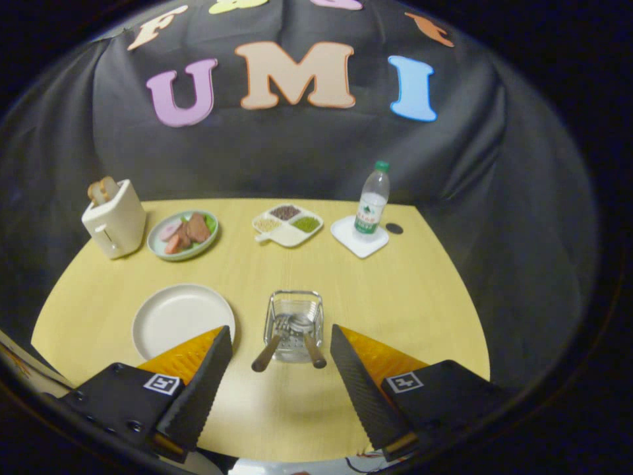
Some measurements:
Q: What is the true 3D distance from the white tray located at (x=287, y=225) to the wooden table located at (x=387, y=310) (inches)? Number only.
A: 13.6
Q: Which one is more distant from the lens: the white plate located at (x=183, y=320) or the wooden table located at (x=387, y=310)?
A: wooden table
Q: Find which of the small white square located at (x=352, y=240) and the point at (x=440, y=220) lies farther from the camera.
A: point at (x=440, y=220)
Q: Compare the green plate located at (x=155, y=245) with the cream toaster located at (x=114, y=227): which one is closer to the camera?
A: cream toaster
